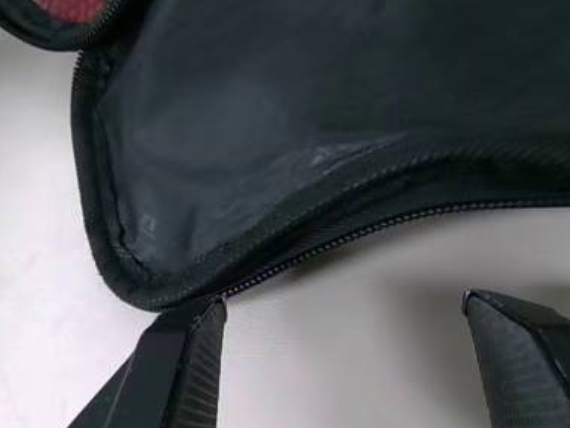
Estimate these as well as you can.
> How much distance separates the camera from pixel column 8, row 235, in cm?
18.7 cm.
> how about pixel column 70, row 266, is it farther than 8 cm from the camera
Yes.
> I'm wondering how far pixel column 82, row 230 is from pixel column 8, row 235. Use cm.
2.9 cm.
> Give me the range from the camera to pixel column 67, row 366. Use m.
0.159 m.
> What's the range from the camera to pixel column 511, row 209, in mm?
114 mm.
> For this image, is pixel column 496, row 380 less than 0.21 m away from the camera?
Yes.
